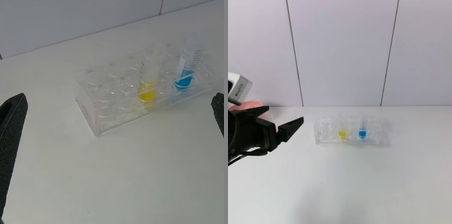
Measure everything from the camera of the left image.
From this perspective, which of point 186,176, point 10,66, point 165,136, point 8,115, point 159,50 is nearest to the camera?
point 8,115

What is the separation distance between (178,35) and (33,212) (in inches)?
18.42

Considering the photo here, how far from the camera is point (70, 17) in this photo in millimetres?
489

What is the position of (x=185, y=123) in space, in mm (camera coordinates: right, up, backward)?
(122, -20, -398)

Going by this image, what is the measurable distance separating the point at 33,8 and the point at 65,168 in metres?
0.307

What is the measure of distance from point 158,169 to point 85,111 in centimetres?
14.7

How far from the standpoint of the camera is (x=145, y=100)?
39.3cm

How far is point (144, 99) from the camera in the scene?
0.391m

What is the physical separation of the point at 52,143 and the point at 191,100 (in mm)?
256

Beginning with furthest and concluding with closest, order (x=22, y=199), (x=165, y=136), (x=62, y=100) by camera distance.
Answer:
(x=62, y=100) > (x=165, y=136) > (x=22, y=199)

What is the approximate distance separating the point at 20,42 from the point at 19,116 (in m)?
0.423

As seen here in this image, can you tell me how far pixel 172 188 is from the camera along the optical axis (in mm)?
332

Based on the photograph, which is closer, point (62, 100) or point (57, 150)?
point (57, 150)

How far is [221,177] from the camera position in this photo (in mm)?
344

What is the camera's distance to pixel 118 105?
1.345 feet

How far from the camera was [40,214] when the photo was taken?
305 mm

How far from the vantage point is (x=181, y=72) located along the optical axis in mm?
388

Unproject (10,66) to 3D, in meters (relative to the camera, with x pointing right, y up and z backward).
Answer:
(-0.209, 0.094, -0.472)

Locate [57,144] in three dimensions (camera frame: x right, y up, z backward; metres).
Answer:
(-0.086, -0.050, -0.369)

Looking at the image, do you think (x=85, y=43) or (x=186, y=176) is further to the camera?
(x=85, y=43)

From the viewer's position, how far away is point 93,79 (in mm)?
448

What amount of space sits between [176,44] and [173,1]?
0.141m

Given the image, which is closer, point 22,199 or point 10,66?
point 22,199
